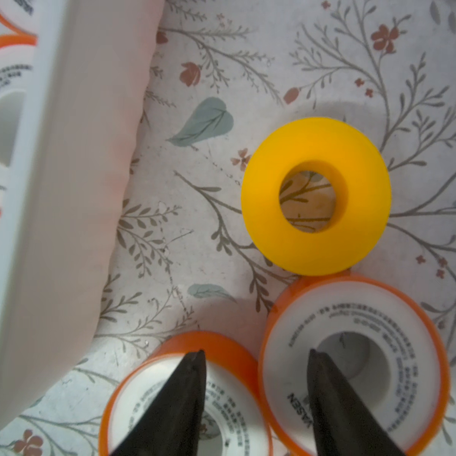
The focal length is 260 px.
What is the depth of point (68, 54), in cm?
7.1
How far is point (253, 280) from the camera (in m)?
0.13
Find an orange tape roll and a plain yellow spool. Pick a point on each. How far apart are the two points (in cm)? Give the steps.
Orange tape roll: at (340, 314), depth ≈ 10.0 cm
Plain yellow spool: at (317, 144), depth ≈ 10.0 cm
Difference in the image plane ≈ 6.3 cm
Depth difference = 10.0 - 10.0 = 0.0 cm
Total distance = √(difference in the image plane² + depth difference²) = √(6.3² + 0.0²) = 6.3 cm
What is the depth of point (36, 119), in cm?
6.7
